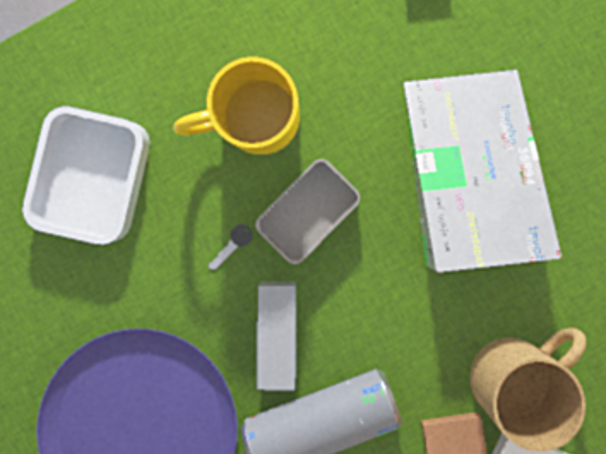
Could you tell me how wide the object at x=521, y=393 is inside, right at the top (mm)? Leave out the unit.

69

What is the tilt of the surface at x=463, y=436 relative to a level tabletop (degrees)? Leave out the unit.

0

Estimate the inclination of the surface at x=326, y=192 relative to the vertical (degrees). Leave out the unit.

90

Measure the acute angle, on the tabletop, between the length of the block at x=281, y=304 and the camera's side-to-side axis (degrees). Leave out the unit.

90

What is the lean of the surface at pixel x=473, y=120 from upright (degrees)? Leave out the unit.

69

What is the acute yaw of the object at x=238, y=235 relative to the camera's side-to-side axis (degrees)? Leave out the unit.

45

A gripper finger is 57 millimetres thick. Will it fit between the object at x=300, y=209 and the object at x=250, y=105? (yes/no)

no

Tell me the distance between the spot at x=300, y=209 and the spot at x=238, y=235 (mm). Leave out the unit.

62

